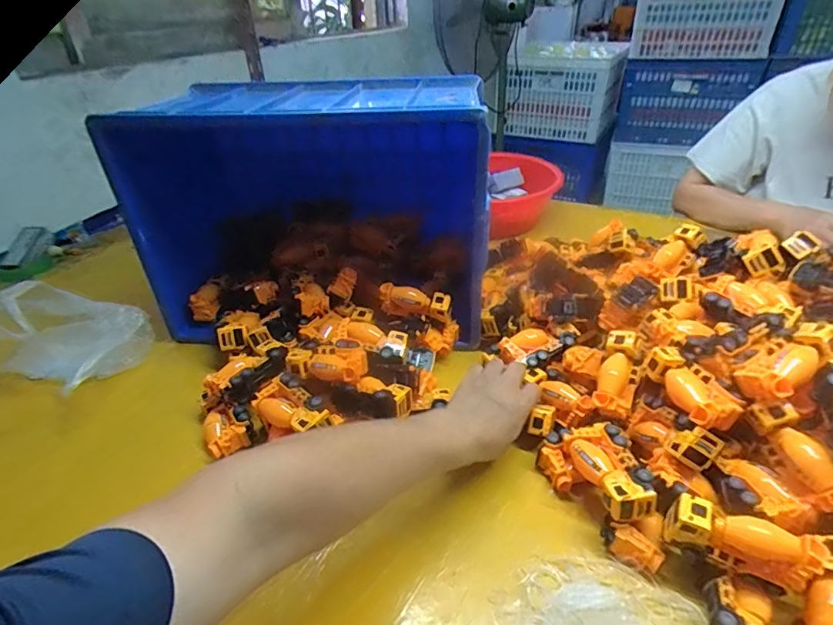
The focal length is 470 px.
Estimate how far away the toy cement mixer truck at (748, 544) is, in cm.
40.3
